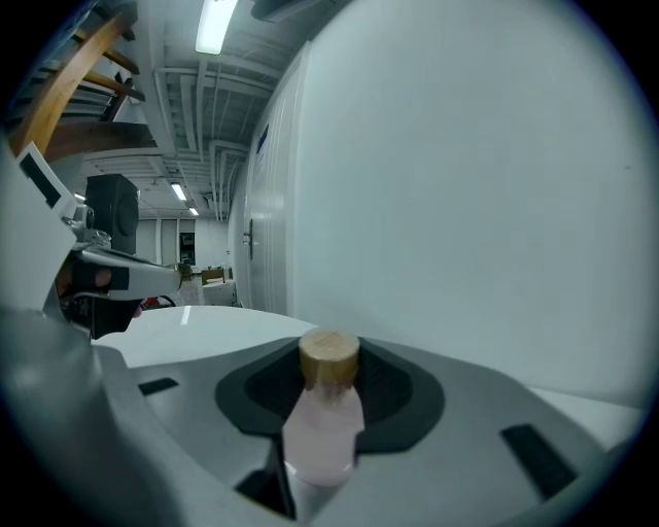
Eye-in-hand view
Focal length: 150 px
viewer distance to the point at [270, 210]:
67 cm
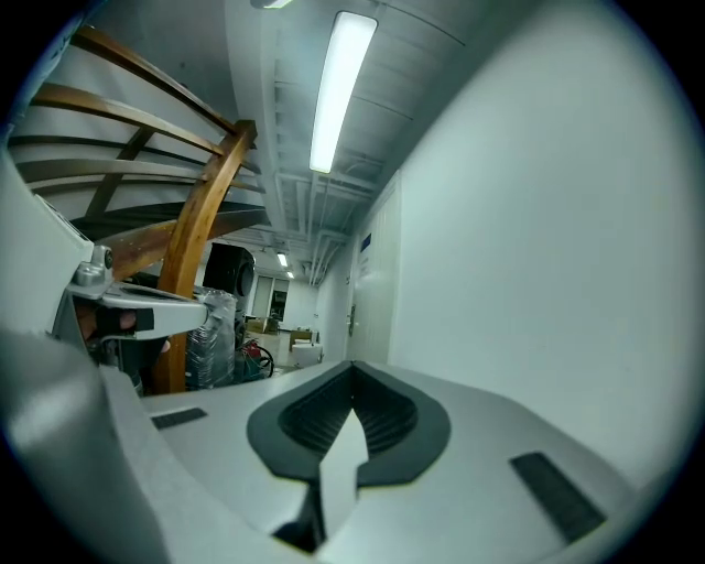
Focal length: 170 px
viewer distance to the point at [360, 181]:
130 cm
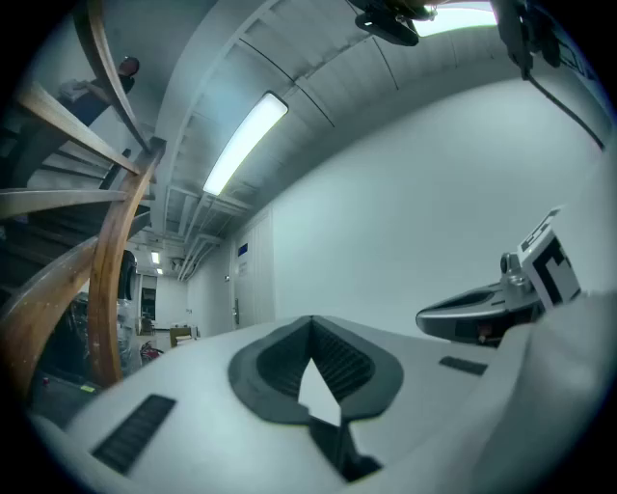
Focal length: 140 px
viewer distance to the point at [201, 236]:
191 cm
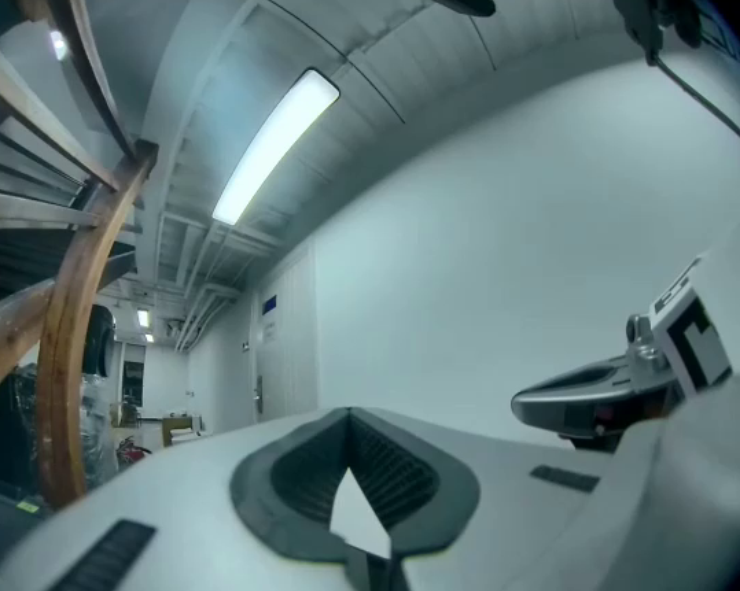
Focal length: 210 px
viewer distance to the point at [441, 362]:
68 cm
